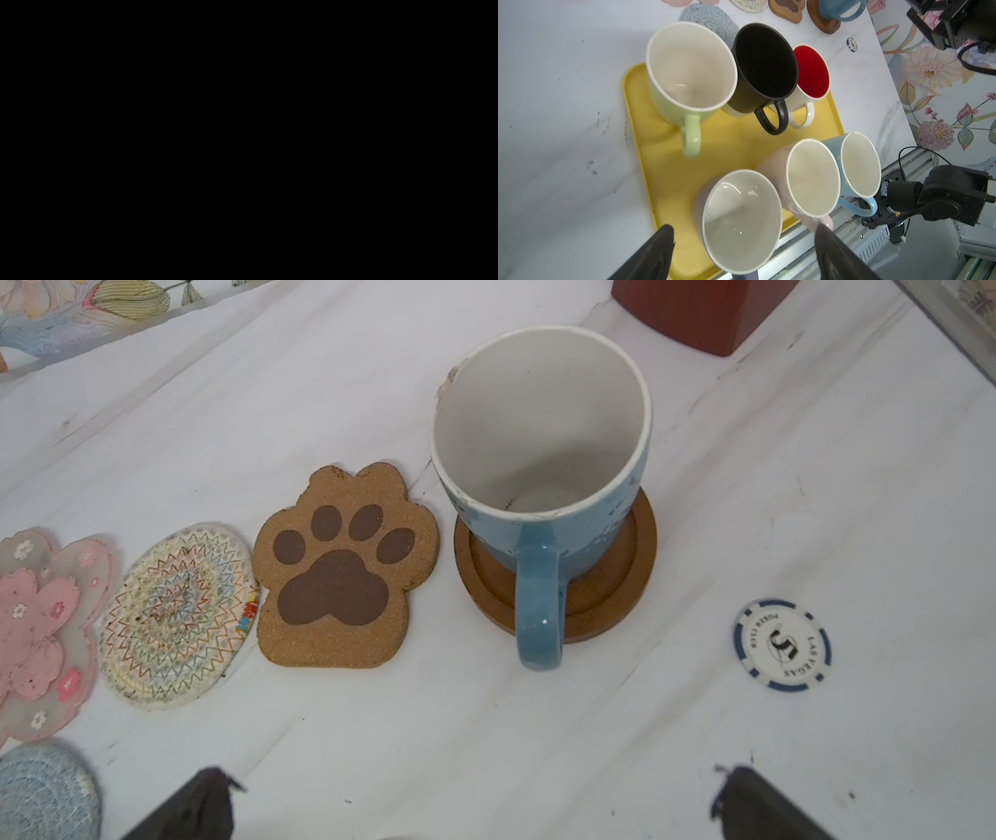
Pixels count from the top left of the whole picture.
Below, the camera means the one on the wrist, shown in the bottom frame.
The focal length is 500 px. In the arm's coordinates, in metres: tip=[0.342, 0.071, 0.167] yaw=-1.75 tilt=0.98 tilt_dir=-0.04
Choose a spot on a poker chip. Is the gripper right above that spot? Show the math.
Poker chip: at (783, 644)
Spot straight below the gripper: (536, 797)
Error right in the image ≈ 0.120 m
Error up in the image ≈ 0.057 m
Image right, in the arm's axes = (cos(yaw), sin(yaw)) = (cos(-1.75), sin(-1.75)) = (-0.178, -0.984)
Image up, in the arm's axes = (-sin(yaw), cos(yaw)) = (0.984, -0.178)
Move = error right × image right + error up × image up = 0.120 × (-0.178, -0.984) + 0.057 × (0.984, -0.178) = (0.035, -0.128) m
Target = tip + move = (0.342, 0.071) + (0.035, -0.128) = (0.377, -0.057) m
Length of the move = √(0.035² + (-0.128)²) = 0.133 m
Lined up (within 0.02 m)? 0.133 ≥ 0.02, so no
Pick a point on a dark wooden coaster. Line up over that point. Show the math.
Dark wooden coaster: at (605, 593)
Spot straight below the gripper: (536, 797)
Error right in the image ≈ 0.042 m
Error up in the image ≈ 0.085 m
Image right, in the arm's axes = (cos(yaw), sin(yaw)) = (cos(-1.75), sin(-1.75)) = (-0.178, -0.984)
Image up, in the arm's axes = (-sin(yaw), cos(yaw)) = (0.984, -0.178)
Move = error right × image right + error up × image up = 0.042 × (-0.178, -0.984) + 0.085 × (0.984, -0.178) = (0.076, -0.056) m
Target = tip + move = (0.342, 0.071) + (0.076, -0.056) = (0.418, 0.015) m
Length of the move = √(0.076² + (-0.056)²) = 0.094 m
Already lined up (within 0.02 m)? 0.094 ≥ 0.02, so no
